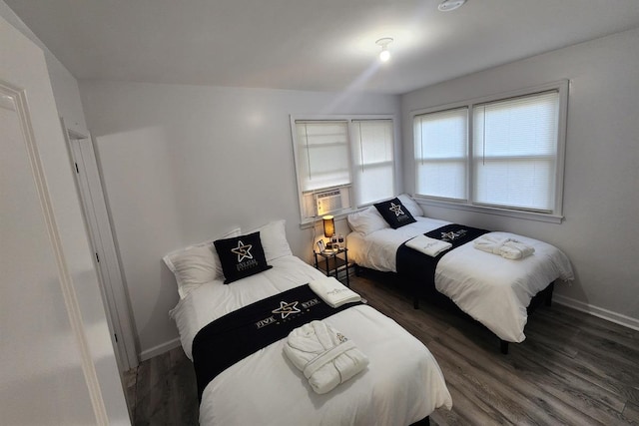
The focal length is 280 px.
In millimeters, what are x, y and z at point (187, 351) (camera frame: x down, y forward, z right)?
(941, 1926, -897)

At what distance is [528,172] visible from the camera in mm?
3055

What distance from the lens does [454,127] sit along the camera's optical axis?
366 centimetres

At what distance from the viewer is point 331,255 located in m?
3.38

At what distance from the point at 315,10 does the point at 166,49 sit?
1.04 metres

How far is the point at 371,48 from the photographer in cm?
219

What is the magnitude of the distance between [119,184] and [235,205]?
1025 millimetres

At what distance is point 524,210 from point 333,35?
8.96ft

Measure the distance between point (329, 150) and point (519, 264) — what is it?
2378mm

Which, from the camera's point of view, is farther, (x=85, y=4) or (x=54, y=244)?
(x=85, y=4)

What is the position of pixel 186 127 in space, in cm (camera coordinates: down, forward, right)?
(-82, 271, -127)

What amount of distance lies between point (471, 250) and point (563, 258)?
83cm

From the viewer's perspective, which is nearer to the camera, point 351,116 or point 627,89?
point 627,89

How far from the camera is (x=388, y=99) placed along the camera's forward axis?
4160 mm

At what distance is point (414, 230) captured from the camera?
11.7 ft

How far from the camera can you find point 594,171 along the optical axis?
2.59 meters

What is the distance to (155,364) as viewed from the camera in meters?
2.57

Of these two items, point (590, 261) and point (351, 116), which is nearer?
point (590, 261)

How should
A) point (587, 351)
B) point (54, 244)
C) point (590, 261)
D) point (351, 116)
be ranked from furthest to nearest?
point (351, 116) → point (590, 261) → point (587, 351) → point (54, 244)

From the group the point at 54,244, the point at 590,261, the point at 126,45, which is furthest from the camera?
the point at 590,261

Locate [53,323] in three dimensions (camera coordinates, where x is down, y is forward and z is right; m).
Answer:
(0.18, 0.47, -0.44)

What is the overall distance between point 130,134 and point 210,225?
107 centimetres

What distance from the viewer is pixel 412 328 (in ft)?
8.95
